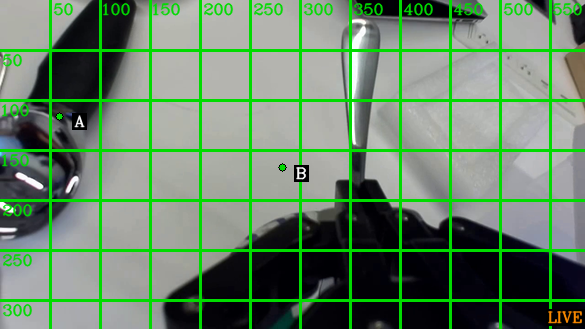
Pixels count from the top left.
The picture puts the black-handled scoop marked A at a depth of 17.0 cm.
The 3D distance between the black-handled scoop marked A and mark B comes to 13.8 cm.
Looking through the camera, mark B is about 24.9 cm away.
